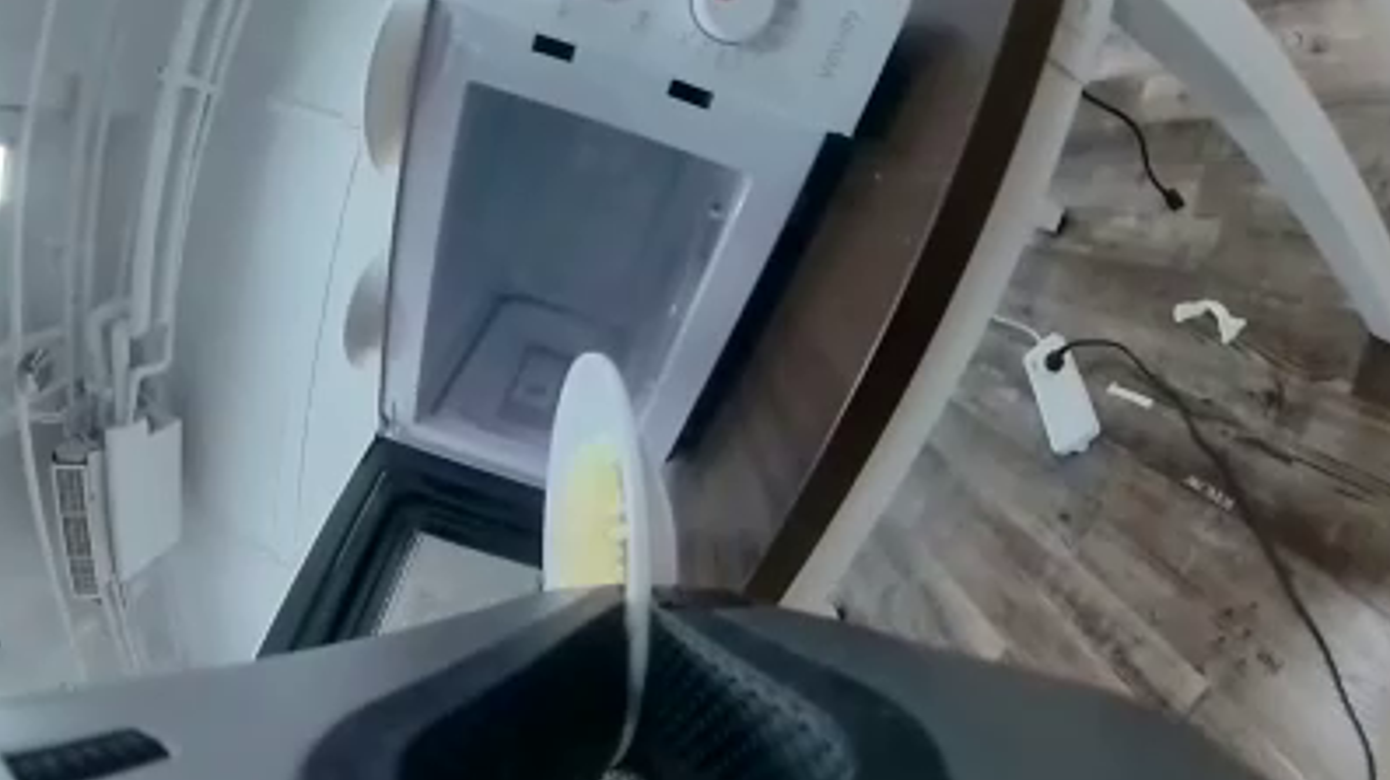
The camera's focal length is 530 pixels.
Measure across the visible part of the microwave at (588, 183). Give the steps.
Physical size ≈ 25.2 cm
Edge pixels: (367, 106), (777, 250)
Size in pixels = √((777 − 367)² + (250 − 106)²) = 435 px
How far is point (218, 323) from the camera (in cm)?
232.8
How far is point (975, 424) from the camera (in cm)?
99.5
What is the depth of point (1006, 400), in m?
0.929
